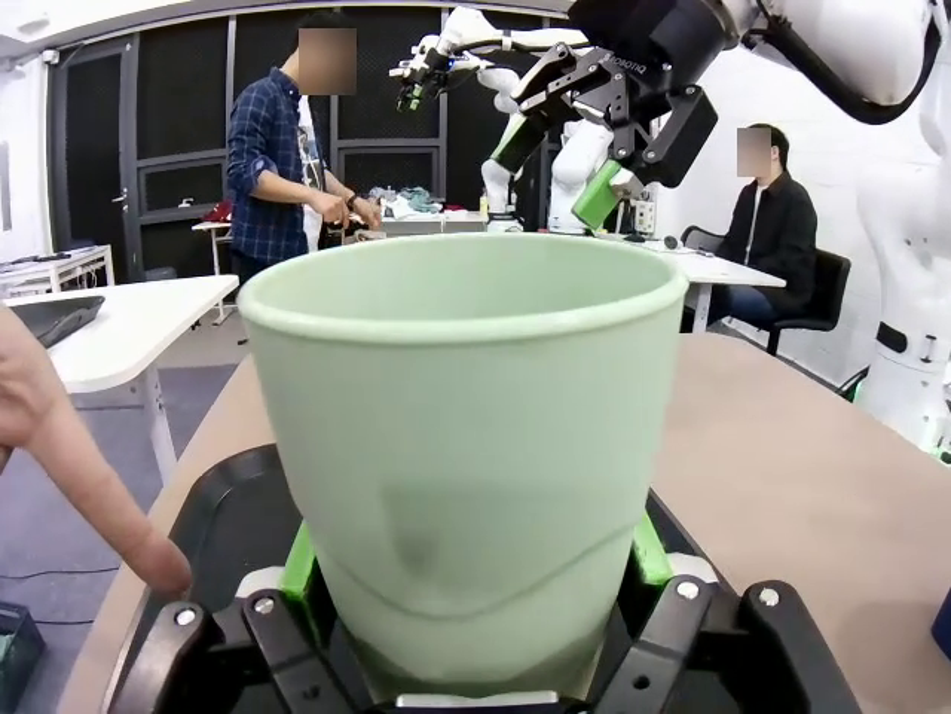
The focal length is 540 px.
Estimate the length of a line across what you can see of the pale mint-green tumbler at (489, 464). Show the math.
True size ≈ 6.4 cm
Edge pixels: (284, 464), (653, 464)
Size in pixels = 653 - 284 = 369 px
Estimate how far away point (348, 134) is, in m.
4.199
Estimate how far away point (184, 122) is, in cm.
387.6
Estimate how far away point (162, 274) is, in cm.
416.0
